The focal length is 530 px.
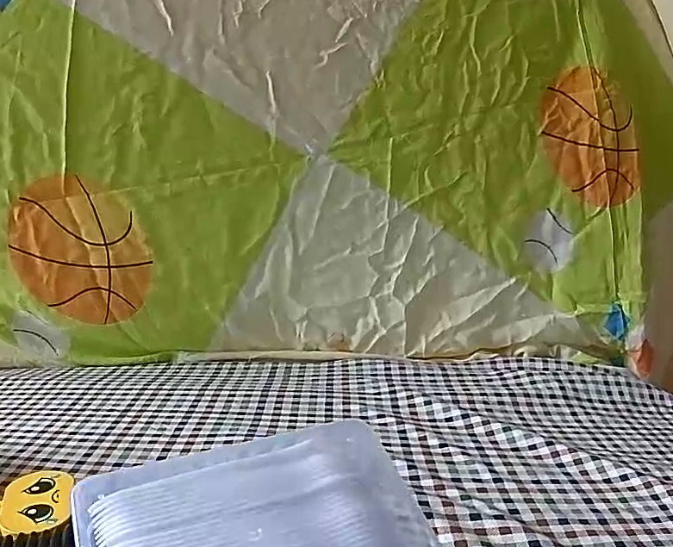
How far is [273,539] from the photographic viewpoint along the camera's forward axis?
10.4 cm

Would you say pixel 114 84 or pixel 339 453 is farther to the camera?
pixel 114 84

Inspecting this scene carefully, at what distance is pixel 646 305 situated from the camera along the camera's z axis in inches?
21.07

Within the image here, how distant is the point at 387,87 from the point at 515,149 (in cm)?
14.5

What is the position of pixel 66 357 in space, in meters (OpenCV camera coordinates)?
(-0.292, 0.080, 0.518)

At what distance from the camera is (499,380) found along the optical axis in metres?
0.475

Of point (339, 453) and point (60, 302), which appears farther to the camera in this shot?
point (60, 302)

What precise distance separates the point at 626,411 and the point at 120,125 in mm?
543

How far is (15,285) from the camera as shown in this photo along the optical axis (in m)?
0.481

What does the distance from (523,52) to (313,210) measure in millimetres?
296

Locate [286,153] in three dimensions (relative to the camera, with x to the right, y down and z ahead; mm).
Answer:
(-45, -117, 504)

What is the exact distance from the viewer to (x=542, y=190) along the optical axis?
0.538m

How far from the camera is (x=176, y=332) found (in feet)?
1.694

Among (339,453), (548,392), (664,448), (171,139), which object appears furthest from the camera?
(171,139)

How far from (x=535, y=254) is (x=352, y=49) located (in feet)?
0.914

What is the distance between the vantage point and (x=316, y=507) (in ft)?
0.367

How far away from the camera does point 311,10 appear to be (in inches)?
19.37

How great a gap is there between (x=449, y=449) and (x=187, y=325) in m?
0.293

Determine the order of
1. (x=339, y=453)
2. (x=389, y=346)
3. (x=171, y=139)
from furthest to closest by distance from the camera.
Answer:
1. (x=389, y=346)
2. (x=171, y=139)
3. (x=339, y=453)

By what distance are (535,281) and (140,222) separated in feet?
1.337

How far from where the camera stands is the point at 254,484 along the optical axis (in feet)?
0.379

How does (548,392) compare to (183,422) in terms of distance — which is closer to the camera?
(183,422)

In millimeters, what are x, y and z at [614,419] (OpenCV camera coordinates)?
(251, 111, 412)
